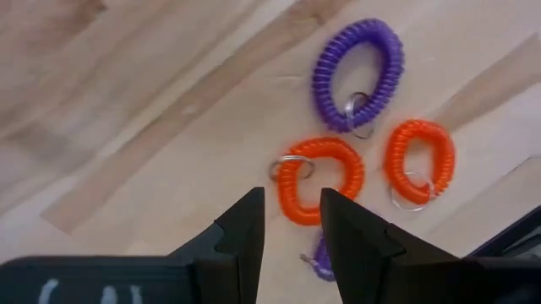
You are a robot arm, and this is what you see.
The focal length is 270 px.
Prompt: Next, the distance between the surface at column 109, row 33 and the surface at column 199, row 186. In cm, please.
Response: 8.3 cm

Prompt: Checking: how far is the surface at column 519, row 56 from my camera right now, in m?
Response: 0.171 m

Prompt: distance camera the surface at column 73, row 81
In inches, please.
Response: 4.6 in

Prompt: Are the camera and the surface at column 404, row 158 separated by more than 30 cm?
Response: No

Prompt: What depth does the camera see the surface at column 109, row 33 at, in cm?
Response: 11.5 cm

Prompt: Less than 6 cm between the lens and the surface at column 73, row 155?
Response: No

